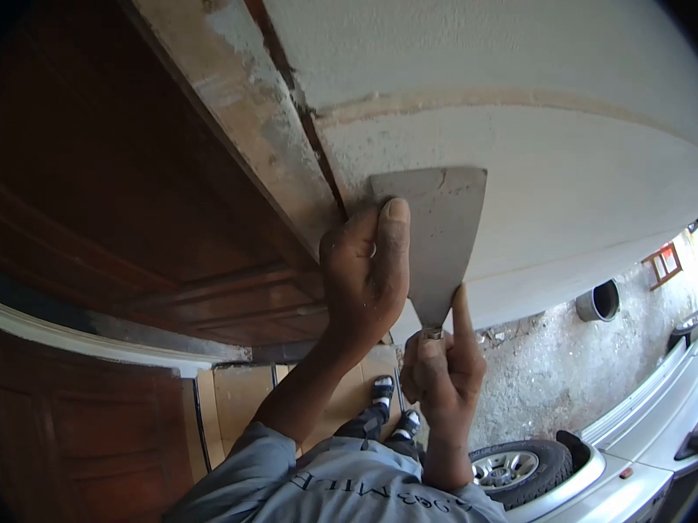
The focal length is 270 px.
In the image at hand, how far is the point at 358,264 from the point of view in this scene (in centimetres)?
15.9

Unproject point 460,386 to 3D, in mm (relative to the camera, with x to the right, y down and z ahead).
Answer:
(90, 98, 184)

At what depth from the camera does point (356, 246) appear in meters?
0.159

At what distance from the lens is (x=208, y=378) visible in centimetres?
122.6

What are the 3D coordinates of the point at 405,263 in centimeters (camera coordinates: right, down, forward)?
(3.3, 0.1, 15.4)

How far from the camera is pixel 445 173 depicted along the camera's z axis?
0.147 meters

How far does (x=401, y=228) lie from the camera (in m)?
0.151

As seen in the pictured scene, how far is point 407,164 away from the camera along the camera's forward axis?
142 millimetres

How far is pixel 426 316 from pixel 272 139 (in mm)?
160

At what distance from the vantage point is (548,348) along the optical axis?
138.0 cm

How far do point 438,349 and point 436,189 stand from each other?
116 millimetres

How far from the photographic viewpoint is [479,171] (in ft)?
0.472

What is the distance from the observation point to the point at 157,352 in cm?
83.0

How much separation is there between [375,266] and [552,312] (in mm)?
1995

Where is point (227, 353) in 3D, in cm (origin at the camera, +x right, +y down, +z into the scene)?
(-64.7, 48.3, 126.3)
